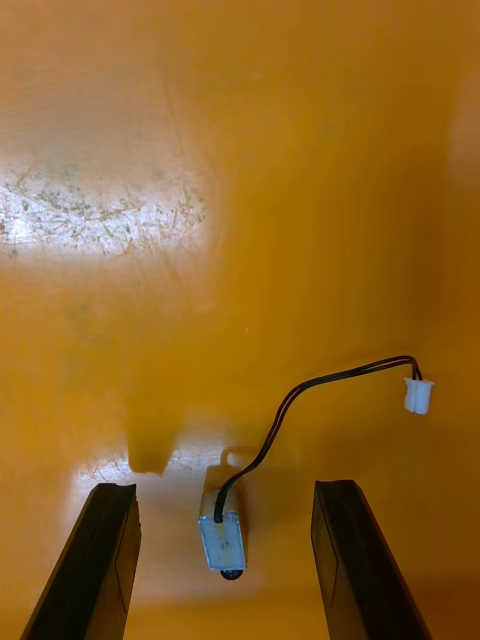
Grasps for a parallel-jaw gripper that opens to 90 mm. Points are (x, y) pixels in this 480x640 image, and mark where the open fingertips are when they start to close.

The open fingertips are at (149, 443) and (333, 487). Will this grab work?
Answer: No

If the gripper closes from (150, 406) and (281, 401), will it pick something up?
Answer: No

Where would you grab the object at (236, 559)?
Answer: [[162, 522], [280, 520]]

